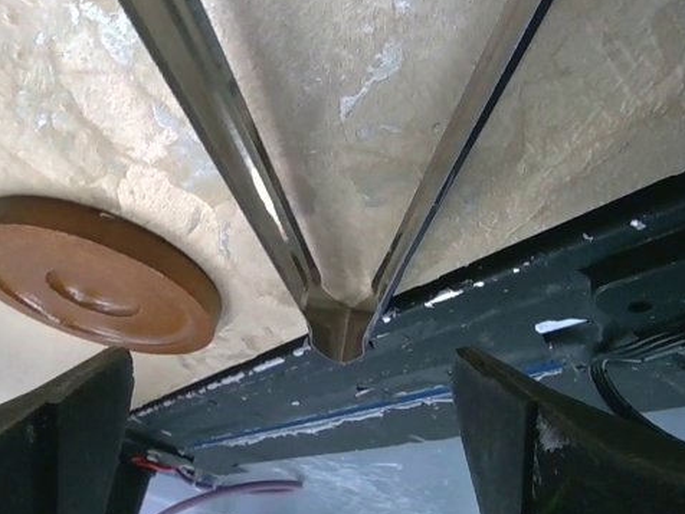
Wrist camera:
How far into the scene is the brown saucer located at (82, 269), counting from the camera (cm)? Round it. Just the number.
22
Is the brown saucer located at (82, 269) on the gripper's line, within 5 centimetres?
no
